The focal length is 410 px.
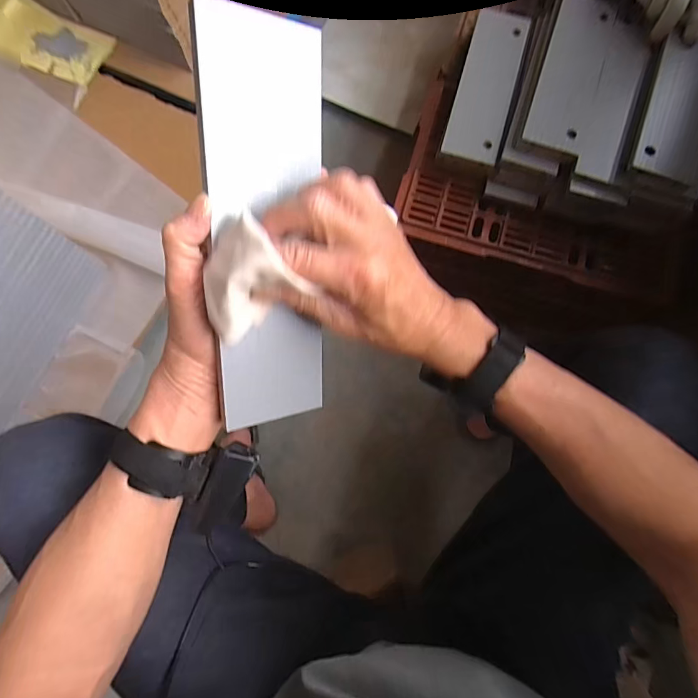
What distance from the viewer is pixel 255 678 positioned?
0.383 meters

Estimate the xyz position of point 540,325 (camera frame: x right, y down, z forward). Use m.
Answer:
(0.334, -0.041, 0.717)

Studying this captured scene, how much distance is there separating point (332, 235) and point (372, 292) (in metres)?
0.043

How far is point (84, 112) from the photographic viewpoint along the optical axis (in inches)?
30.54

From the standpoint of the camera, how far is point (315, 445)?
813 millimetres

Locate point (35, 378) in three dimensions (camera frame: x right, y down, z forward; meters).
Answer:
(-0.502, 0.046, 0.666)

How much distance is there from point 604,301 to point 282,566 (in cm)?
56.6

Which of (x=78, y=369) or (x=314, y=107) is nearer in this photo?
(x=314, y=107)

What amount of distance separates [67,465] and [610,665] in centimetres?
48.0

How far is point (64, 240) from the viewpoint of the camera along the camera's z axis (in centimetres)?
61.6

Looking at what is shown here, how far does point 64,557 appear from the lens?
276 millimetres

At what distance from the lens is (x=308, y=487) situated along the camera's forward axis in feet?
2.604

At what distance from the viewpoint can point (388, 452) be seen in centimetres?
81.2

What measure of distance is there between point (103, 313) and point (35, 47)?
54.4 centimetres

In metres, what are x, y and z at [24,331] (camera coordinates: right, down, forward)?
(-0.485, -0.027, 0.622)

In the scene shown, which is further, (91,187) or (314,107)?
(91,187)

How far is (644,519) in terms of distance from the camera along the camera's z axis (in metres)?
0.264

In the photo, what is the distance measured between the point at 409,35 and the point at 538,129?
610mm

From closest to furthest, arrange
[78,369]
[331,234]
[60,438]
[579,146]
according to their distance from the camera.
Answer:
[331,234] < [60,438] < [579,146] < [78,369]

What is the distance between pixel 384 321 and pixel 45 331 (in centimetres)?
62.6

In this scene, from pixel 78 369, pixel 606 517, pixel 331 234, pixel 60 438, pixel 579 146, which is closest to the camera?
pixel 331 234

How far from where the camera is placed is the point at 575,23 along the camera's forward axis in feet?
1.883
